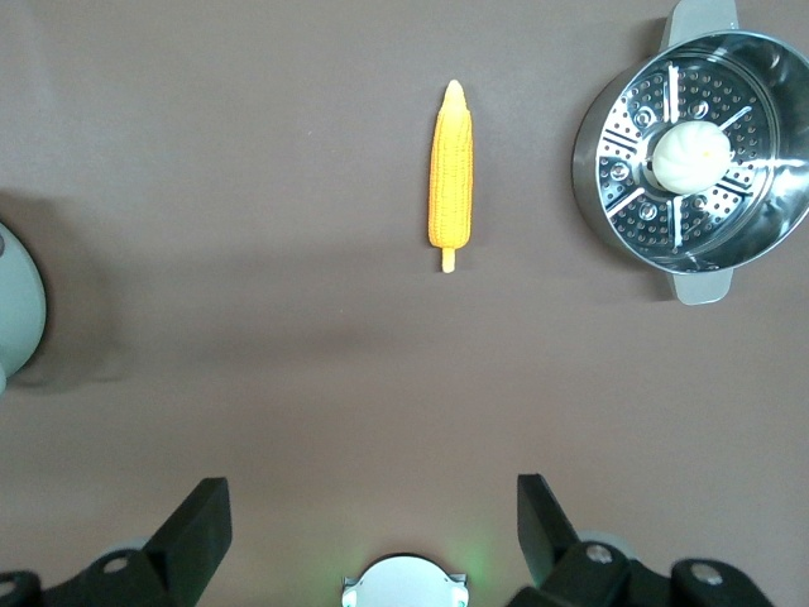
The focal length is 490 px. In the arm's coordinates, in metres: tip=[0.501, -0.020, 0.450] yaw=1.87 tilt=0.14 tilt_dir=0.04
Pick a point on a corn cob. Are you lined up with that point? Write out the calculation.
Corn cob: at (450, 161)
Going straight down, the gripper lands at: (407, 262)
Gap right in the picture ≈ 0.049 m
Gap up in the picture ≈ 0.117 m
Picture right, in the arm's axes = (cos(yaw), sin(yaw)) = (cos(1.87), sin(1.87)) = (-0.295, 0.956)
Picture up, in the arm's axes = (-sin(yaw), cos(yaw)) = (-0.956, -0.295)
Move = gap right × picture right + gap up × picture up = 0.049 × (-0.295, 0.956) + 0.117 × (-0.956, -0.295) = (-0.126, 0.012) m
Goal = tip + move = (0.501, -0.020) + (-0.126, 0.012) = (0.375, -0.008) m
Distance to move = √((-0.126)² + 0.012²) = 0.127 m
Lined up (within 0.02 m)? 0.127 ≥ 0.02, so no
